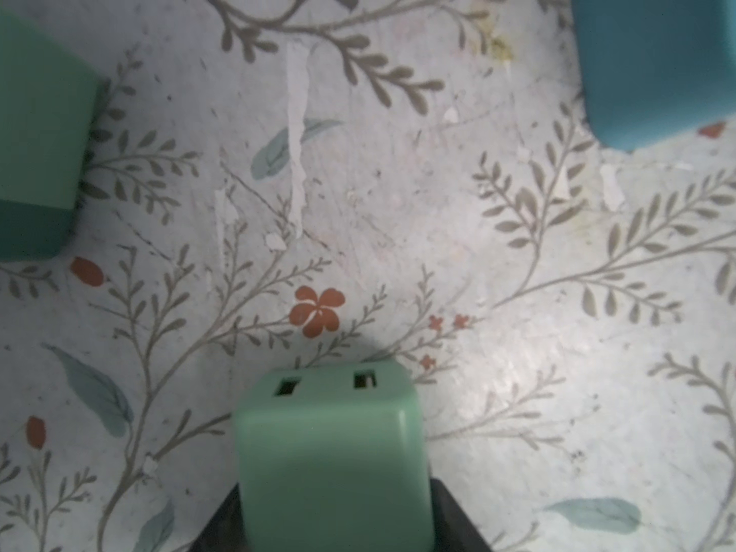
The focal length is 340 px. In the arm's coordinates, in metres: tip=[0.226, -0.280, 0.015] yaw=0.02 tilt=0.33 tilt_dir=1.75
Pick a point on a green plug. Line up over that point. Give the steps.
Green plug: at (329, 458)
Going straight down, the gripper lands at: (334, 503)
Gap right in the image ≈ 0.000 m
Gap up in the image ≈ 0.024 m
Image right, in the arm's axes = (cos(yaw), sin(yaw)) = (cos(0.02), sin(0.02)) = (1.000, 0.020)
Image up, in the arm's axes = (-sin(yaw), cos(yaw)) = (-0.020, 1.000)
Move = gap right × image right + gap up × image up = 0.000 × (1.000, 0.020) + 0.024 × (-0.020, 1.000) = (0.000, 0.024) m
Target = tip + move = (0.226, -0.280) + (0.000, 0.024) = (0.226, -0.256) m
Distance to move = √(0.000² + 0.024²) = 0.024 m
Already lined up (within 0.02 m)? 0.024 ≥ 0.02, so no
